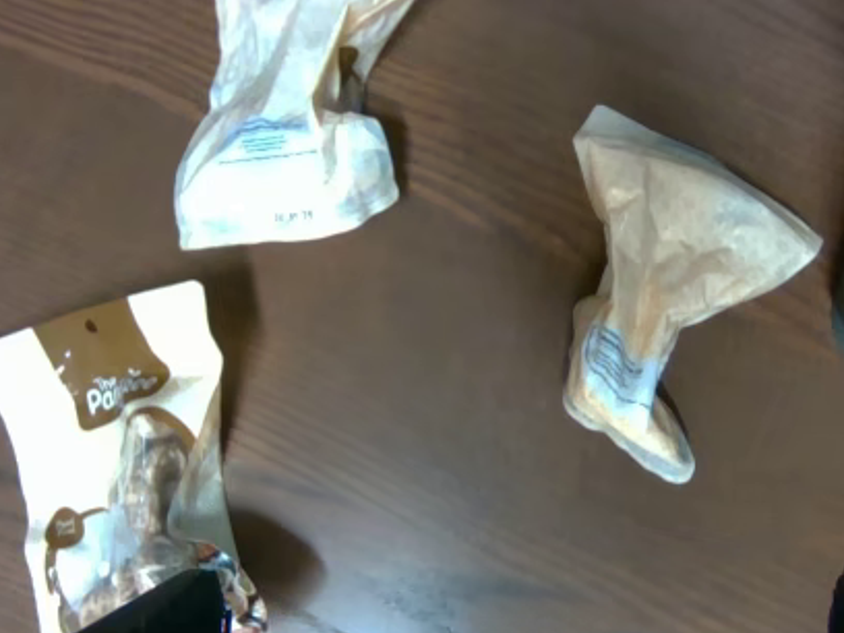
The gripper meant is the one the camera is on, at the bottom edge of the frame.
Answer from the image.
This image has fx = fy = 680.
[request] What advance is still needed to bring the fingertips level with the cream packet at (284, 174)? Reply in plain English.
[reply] The forward distance from the fingertips along the approach axis to the cream packet at (284, 174) is 30.0 centimetres.
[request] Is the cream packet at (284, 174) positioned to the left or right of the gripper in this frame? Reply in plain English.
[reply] Compared with the jaws, the cream packet at (284, 174) is off to the left.
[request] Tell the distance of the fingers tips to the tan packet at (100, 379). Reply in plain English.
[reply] From the fingertips, the distance to the tan packet at (100, 379) comes to 35.6 centimetres.
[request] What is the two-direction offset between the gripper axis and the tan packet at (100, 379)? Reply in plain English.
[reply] The sideways and vertical offset from the gripper's axis to the tan packet at (100, 379) is 21.7 centimetres to the left and 9.8 centimetres down.
